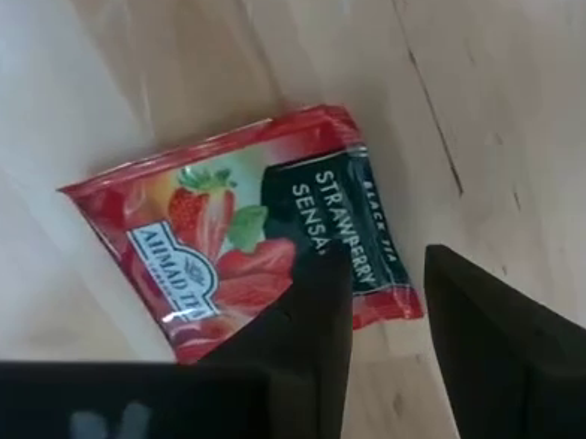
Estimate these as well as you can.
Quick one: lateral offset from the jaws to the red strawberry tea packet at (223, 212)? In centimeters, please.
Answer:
4.0 cm to the left, more or less.
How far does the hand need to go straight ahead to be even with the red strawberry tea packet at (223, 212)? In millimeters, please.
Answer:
About 13 mm along the axis.
